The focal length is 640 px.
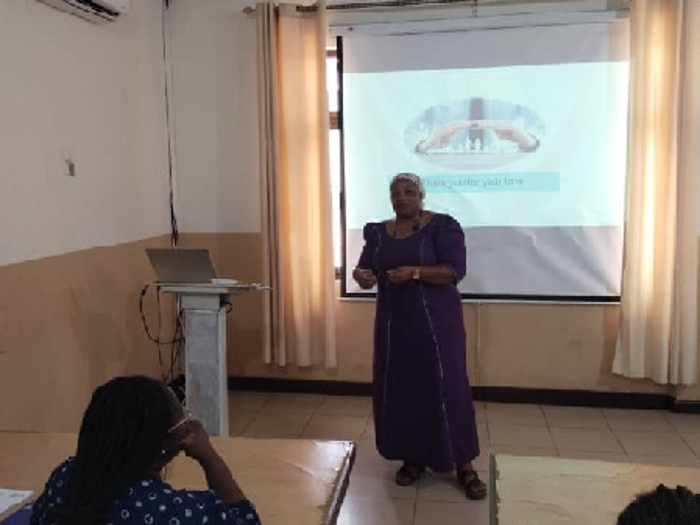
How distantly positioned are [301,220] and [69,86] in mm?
1606

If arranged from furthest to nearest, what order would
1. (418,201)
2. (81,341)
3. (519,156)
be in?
(519,156) → (81,341) → (418,201)

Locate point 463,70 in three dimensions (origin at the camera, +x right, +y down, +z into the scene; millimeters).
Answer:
(736, -1240, 4135)

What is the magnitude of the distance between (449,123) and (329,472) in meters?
2.92

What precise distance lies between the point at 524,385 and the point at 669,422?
2.89ft

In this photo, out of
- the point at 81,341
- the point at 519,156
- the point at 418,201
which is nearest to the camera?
the point at 418,201

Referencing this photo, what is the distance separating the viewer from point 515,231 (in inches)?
165

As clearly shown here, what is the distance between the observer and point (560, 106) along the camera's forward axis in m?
4.06

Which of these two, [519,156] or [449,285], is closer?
[449,285]

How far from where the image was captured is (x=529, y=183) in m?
4.15

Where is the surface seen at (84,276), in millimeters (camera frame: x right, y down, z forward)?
(-1440, 75, 3501)

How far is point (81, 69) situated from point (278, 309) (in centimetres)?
188

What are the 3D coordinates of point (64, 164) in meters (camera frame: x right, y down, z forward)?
(-1.47, -0.51, 3.31)

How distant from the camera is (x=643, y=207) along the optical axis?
12.9 feet

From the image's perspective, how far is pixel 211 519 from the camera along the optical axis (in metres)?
1.21

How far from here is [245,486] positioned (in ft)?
5.57

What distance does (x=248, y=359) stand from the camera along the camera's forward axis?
15.4ft

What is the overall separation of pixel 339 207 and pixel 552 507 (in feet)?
9.79

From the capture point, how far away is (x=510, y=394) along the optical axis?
171 inches

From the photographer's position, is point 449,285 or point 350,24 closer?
point 449,285

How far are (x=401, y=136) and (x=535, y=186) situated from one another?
0.93 meters

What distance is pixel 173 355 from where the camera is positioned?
4528 millimetres
